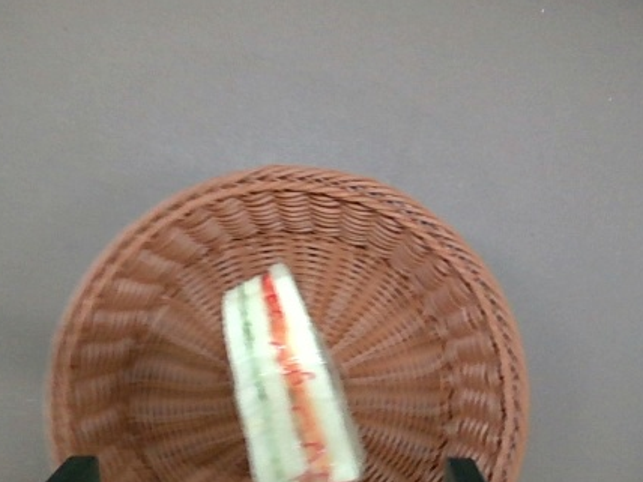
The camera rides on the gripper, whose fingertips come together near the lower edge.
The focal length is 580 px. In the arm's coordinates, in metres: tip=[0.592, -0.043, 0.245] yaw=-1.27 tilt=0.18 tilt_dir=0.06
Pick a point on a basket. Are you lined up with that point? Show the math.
Basket: pixel (135, 304)
Going straight down, the gripper lands at: (283, 381)
Offset right in the image ≈ -0.095 m
Offset up in the image ≈ 0.041 m
Image right, in the arm's axes = (cos(yaw), sin(yaw)) = (cos(-1.27), sin(-1.27)) = (0.296, -0.955)
Image up, in the arm's axes = (-sin(yaw), cos(yaw)) = (0.955, 0.296)
Move = offset right · image right + offset up · image up = -0.095 · (0.296, -0.955) + 0.041 · (0.955, 0.296) = (0.011, 0.103) m
New position = tip + move = (0.592, -0.043) + (0.011, 0.103) = (0.603, 0.060) m
Length of the move = √(0.011² + 0.103²) = 0.104 m
Lined up (within 0.02 m)? 0.104 ≥ 0.02, so no
